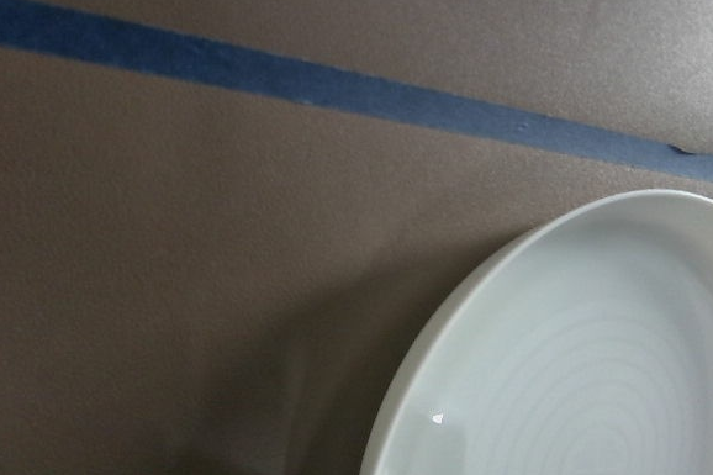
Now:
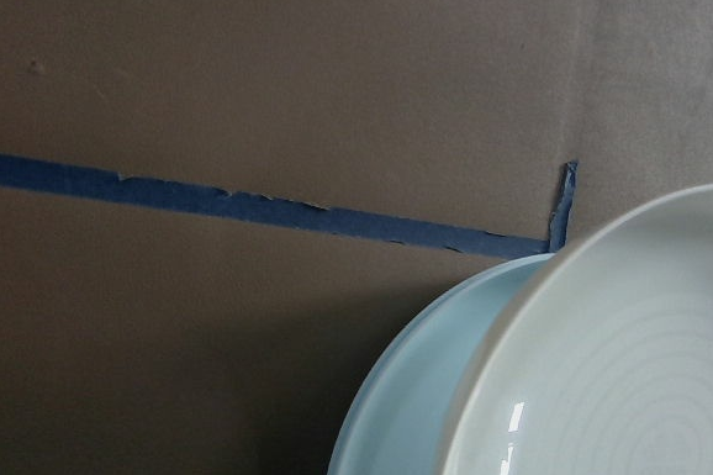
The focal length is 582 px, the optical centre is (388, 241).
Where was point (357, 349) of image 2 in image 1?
out of view
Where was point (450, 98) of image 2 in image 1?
out of view
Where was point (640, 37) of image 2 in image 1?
out of view
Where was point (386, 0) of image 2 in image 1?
out of view
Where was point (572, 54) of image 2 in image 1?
out of view
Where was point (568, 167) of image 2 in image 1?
out of view
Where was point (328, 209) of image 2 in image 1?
out of view
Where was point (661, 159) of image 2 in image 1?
out of view
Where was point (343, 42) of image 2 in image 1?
out of view
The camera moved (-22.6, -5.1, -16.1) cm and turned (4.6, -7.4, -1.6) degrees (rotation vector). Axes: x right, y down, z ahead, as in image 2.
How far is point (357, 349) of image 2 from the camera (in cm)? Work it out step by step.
In image 1: out of view, so can't triangulate
Depth: about 21.6 cm
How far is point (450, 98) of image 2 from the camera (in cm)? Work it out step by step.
In image 1: out of view, so can't triangulate
Depth: about 22.7 cm
